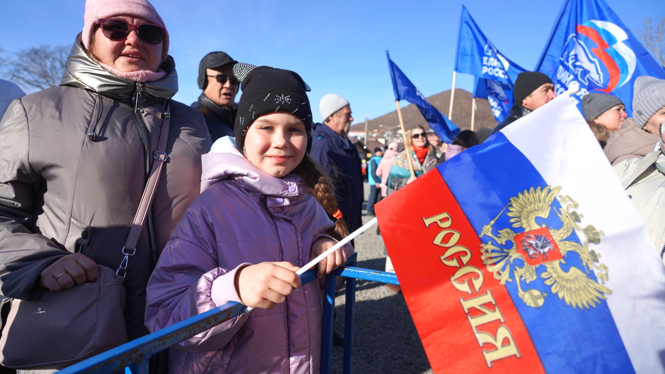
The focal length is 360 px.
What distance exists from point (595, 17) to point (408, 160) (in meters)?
3.65

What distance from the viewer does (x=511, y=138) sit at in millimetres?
1224

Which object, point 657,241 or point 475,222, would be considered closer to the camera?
point 475,222

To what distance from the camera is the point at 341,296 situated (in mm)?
5102

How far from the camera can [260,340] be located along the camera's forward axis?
1267mm

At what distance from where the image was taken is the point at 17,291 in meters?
1.22

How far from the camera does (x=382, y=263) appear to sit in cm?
672

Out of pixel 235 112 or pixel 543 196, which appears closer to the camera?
pixel 543 196

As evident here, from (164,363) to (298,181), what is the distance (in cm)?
93

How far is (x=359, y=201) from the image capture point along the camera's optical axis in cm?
428

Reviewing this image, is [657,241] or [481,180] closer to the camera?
[481,180]

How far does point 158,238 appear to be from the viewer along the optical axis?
1.54 m

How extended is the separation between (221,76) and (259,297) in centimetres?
298

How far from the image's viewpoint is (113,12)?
1.58 metres

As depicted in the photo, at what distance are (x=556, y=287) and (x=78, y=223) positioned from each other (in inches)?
65.9

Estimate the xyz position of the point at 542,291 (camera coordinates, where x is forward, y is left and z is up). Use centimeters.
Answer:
(105, -61, -30)

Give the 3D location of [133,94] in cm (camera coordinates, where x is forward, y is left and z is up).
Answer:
(161, 88, 41)

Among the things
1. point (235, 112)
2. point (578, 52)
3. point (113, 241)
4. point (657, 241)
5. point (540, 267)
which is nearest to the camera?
point (540, 267)

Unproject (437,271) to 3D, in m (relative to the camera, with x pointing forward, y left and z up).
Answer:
(1.09, -0.32, -0.25)

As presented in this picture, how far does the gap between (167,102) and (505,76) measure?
20.4ft

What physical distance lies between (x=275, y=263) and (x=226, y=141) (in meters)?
0.73

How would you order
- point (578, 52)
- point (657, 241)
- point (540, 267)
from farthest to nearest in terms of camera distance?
point (578, 52) > point (657, 241) > point (540, 267)

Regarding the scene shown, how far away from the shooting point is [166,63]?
6.13 ft
